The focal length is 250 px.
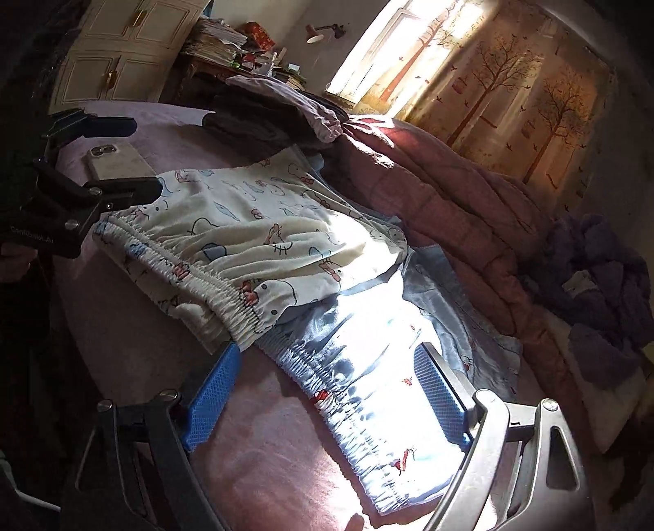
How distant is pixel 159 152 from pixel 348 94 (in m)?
1.572

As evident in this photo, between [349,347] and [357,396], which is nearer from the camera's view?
[357,396]

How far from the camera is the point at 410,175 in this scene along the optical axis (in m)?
0.514

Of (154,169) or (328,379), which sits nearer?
(328,379)

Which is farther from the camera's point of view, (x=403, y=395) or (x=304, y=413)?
(x=403, y=395)

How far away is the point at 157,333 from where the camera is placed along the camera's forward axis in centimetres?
11.8

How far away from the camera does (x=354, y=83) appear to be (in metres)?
1.334

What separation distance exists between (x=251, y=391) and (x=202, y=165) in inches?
12.84

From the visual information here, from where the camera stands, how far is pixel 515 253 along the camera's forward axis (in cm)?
49.5

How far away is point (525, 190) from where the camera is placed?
46.6cm

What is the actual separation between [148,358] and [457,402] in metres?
0.146

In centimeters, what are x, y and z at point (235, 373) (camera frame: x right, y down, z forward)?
(-4.3, 4.7, 10.6)

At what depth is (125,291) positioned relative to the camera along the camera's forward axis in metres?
0.124

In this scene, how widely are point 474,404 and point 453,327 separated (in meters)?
0.249

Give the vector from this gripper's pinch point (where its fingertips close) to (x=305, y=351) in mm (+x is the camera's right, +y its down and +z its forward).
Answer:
(-14, 11, 22)

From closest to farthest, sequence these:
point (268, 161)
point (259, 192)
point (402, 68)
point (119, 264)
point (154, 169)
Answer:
point (119, 264), point (154, 169), point (259, 192), point (268, 161), point (402, 68)

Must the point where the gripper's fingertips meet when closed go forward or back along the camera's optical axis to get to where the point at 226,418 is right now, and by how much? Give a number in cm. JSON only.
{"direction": "back", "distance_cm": 2.5}

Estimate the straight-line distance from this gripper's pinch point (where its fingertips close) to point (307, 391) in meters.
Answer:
0.032

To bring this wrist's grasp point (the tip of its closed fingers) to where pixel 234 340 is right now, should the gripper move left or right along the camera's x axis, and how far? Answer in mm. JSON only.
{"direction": "left", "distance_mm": 46}

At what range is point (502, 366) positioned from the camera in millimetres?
297

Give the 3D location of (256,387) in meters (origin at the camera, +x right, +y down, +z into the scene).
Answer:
(-0.039, 0.062, 0.125)

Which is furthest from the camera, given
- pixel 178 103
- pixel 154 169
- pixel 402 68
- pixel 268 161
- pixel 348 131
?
pixel 402 68

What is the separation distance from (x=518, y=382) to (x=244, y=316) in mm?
410

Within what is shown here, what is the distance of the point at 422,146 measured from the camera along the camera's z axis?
0.556 m

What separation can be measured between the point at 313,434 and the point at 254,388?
0.136 feet

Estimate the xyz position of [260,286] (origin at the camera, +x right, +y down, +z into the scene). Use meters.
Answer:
(-0.038, 0.007, 0.138)

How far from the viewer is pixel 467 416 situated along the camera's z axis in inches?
2.43
